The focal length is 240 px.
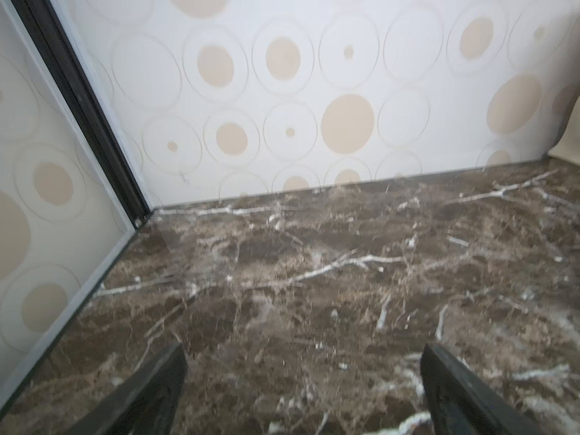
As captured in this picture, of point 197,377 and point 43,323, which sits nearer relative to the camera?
point 197,377

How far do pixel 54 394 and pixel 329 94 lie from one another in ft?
1.64

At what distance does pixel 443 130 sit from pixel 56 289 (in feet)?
2.27

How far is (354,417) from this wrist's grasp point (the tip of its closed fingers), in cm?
13.2

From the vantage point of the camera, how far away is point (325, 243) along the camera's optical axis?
1.118ft

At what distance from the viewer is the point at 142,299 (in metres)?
0.30

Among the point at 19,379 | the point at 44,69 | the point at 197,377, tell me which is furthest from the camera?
the point at 44,69

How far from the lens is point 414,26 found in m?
0.39

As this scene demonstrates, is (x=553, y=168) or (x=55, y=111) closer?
(x=55, y=111)

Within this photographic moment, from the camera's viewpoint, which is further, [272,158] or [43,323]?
[272,158]

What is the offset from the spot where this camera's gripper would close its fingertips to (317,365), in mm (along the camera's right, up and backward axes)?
(20, -72, -119)

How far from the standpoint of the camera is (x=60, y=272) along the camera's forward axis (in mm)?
357

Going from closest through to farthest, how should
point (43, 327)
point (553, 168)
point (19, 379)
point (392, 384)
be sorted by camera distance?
point (392, 384) → point (19, 379) → point (43, 327) → point (553, 168)

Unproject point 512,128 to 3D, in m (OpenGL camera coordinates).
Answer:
(0.465, 0.173, -0.480)

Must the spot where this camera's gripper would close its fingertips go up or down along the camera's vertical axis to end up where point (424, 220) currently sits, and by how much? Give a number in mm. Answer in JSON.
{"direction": "up", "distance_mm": 46}

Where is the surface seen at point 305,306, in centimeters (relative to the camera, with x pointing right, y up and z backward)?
(1.8, -9.1, -26.4)

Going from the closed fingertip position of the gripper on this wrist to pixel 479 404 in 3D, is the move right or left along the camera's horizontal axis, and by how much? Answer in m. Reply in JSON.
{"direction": "right", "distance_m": 0.046}

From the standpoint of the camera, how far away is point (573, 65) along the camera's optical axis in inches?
16.69

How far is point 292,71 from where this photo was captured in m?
0.42

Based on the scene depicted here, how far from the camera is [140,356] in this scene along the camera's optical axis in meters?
0.24

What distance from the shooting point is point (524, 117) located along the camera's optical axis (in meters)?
0.47

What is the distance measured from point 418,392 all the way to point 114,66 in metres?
0.56

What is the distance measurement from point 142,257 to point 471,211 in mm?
498

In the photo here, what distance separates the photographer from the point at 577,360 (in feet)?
0.61

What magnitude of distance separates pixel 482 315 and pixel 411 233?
0.418ft

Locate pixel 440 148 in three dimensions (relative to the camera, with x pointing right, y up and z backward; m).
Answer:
(0.318, 0.137, -0.494)

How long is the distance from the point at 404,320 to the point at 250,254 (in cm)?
20.5
